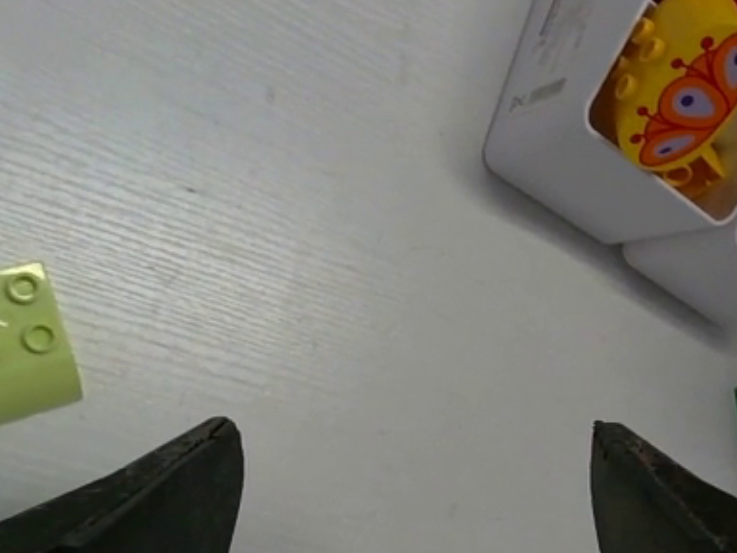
What is the direct line distance between the lime plate seen at column 8, row 344 and pixel column 45, row 246? -> 4 cm.
Please report the distance between the lens and pixel column 154, row 308. -> 28 cm.
depth of pixel column 640, row 260 -> 38 cm.
Looking at this photo, would you say pixel column 221, row 302 is nearer to the camera than the lime plate seen at column 8, row 344? (Y/N) -> N.
